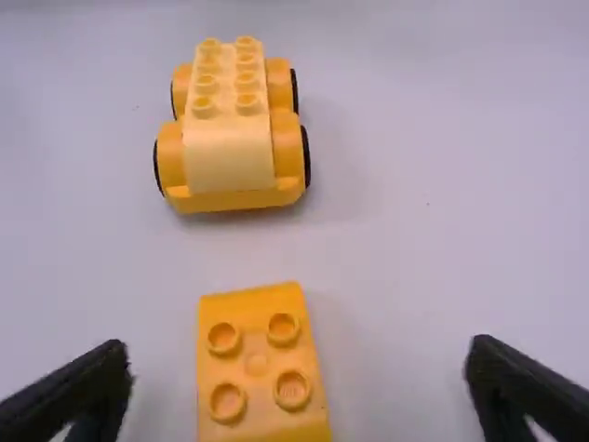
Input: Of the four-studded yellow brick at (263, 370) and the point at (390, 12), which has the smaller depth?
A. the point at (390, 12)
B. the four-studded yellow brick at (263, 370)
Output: B
